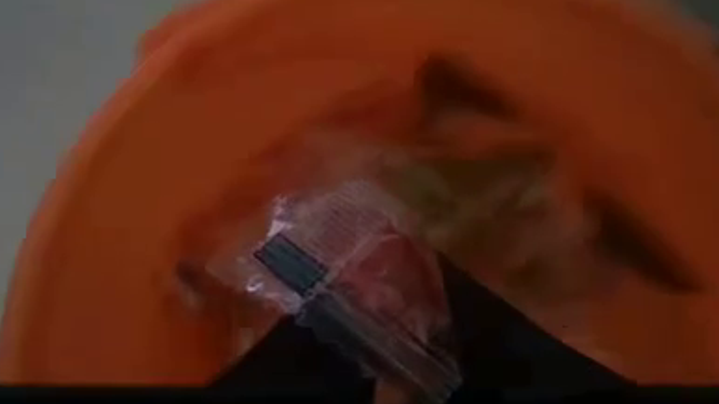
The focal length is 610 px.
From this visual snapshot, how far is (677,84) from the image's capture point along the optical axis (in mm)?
136

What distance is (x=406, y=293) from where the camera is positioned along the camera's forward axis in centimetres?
8.8

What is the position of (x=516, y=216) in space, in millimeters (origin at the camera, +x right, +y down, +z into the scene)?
(39, 4, 156)

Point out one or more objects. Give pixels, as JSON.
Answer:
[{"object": "clear-wrapped sweet", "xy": [352, 285]}]

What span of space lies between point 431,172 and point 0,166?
0.14 m

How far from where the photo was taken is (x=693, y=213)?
0.489 feet

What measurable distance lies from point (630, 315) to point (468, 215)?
0.166ft

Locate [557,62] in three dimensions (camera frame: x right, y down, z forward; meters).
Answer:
(0.046, -0.032, 0.141)

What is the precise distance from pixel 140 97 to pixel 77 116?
0.383ft

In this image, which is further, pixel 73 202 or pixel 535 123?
pixel 535 123

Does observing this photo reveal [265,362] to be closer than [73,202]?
Yes

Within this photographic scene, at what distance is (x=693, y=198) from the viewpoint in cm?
14.8

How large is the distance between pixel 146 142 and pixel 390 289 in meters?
0.06

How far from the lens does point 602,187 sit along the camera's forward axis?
15.8cm

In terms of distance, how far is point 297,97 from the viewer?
0.450ft

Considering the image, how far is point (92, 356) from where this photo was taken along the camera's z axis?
0.376 ft

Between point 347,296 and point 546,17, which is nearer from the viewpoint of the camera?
point 347,296

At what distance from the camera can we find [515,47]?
0.455 ft
